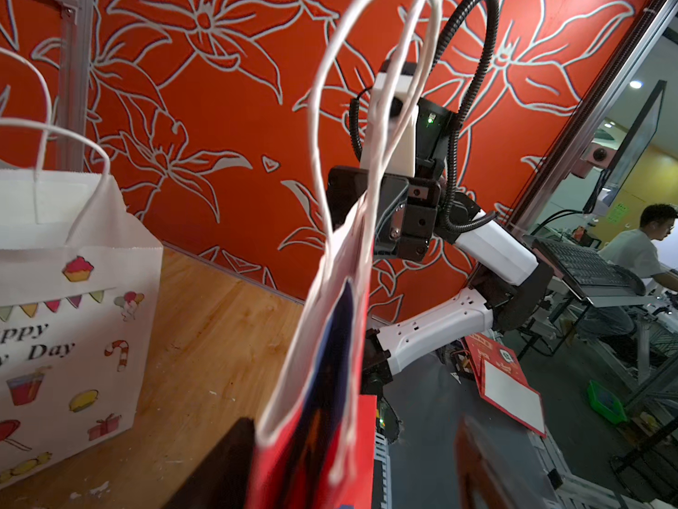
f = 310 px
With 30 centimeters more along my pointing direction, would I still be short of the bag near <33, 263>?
No.
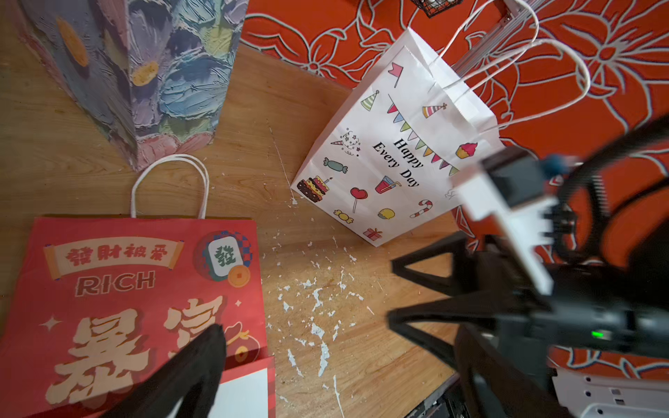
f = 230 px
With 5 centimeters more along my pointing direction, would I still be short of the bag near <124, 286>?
Yes.
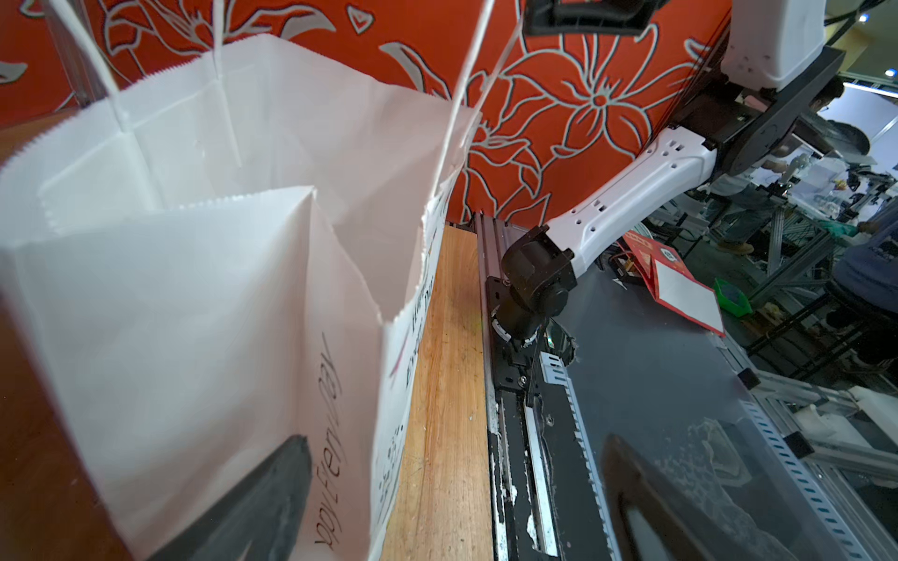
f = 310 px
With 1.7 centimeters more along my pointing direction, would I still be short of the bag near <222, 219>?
Yes.
